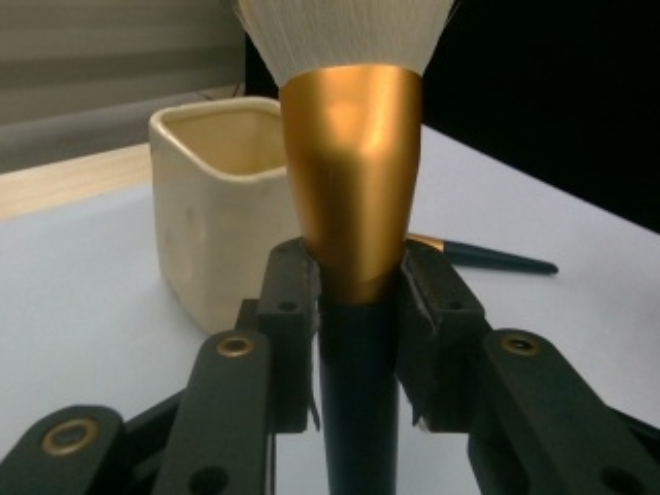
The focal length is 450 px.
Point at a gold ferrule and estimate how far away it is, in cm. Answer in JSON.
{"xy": [349, 104], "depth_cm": 6.9}
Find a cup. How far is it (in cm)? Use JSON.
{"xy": [225, 217], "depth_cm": 19.8}
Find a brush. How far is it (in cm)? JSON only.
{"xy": [343, 48], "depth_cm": 6.8}
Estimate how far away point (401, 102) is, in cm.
7.1
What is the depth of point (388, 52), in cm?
6.9
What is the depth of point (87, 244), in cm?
29.8
